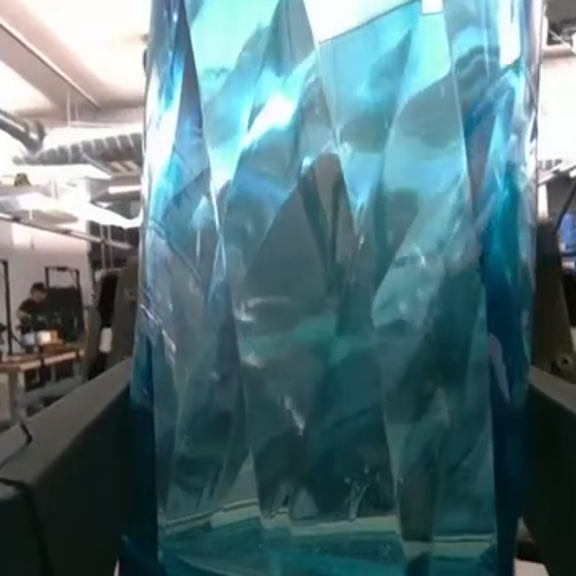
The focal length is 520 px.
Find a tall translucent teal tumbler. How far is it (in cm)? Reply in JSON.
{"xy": [333, 354], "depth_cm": 7.5}
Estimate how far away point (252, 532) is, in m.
0.075
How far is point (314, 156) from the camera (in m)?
0.076
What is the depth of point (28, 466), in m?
0.062
